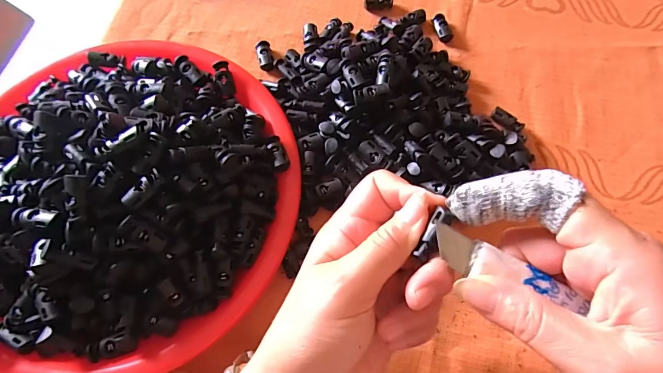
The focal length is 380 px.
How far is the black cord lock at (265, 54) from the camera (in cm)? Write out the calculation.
Edge pixels: (260, 41), (269, 71)
Real size ≈ 2.9 cm
Apparent size = √((269 - 260)² + (71 - 41)²) = 31 px
Depth = focal length × real size / apparent size = 380 × 2.9 / 31 = 35.5 cm
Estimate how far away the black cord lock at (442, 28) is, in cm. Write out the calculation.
Edge pixels: (435, 15), (449, 42)
Real size ≈ 2.8 cm
Apparent size = √((449 - 435)² + (42 - 15)²) = 30 px
Depth = focal length × real size / apparent size = 380 × 2.8 / 30 = 35.5 cm
